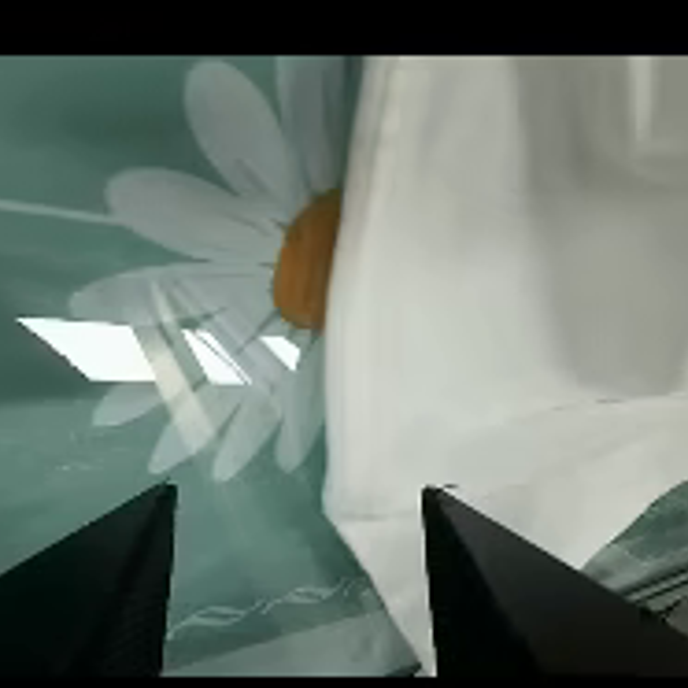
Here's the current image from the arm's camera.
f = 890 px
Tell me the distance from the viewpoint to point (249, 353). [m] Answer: about 0.188 m
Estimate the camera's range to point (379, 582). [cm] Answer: about 28.4 cm
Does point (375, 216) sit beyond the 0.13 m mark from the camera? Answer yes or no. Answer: yes
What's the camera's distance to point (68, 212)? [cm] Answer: about 14.2 cm
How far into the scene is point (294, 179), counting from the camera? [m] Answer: about 0.168 m
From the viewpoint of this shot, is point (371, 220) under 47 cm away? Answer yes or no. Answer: yes
